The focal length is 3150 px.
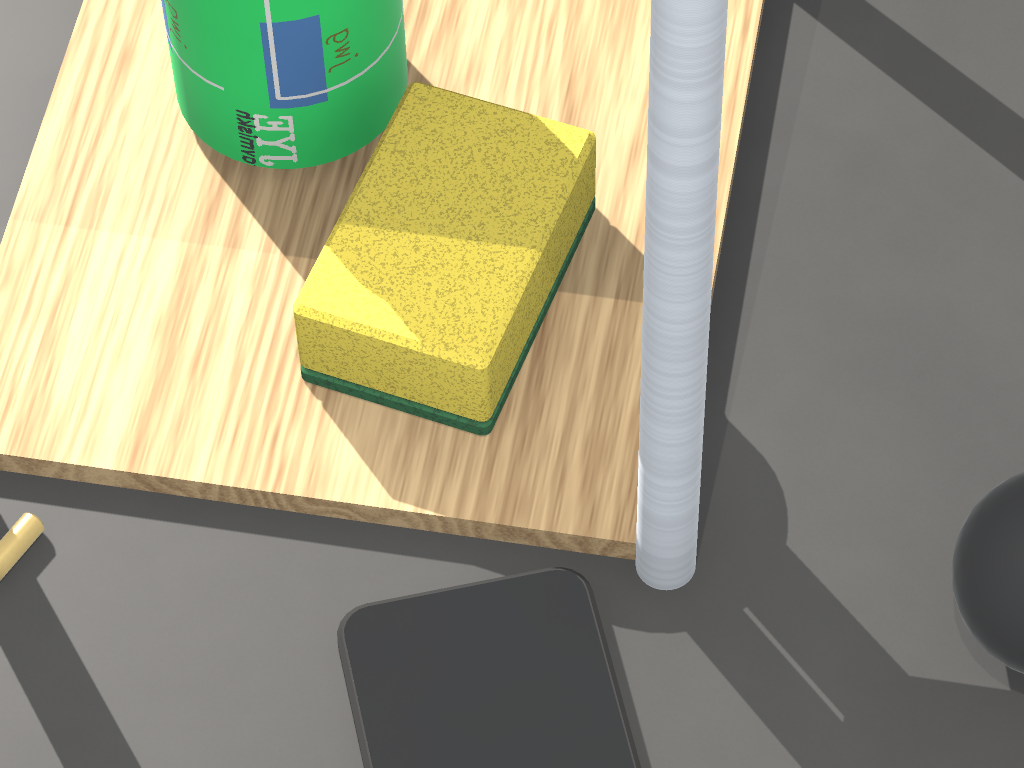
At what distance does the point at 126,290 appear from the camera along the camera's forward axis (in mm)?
917

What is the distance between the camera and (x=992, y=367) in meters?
0.906

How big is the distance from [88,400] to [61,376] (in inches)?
0.47

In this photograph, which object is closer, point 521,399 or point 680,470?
point 680,470

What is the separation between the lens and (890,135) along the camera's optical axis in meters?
0.956

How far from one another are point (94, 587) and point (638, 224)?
0.634ft

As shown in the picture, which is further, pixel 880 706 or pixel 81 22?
pixel 81 22

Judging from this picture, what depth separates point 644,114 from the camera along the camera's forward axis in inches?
37.45

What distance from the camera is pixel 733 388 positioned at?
0.903 meters

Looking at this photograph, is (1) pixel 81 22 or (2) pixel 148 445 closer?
(2) pixel 148 445

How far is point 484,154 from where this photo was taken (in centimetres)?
89.8

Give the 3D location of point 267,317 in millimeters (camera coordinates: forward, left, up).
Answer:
(910, 71, 19)

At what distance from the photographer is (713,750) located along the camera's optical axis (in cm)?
83.6

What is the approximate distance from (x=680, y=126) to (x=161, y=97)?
0.296 metres

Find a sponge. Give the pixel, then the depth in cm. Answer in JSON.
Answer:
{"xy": [447, 258], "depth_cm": 87.7}

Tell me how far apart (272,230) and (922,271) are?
192 mm

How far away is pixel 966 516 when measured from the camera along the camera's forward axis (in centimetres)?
87.7

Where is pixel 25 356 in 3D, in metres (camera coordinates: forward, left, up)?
(0.904, 0.140, 0.008)
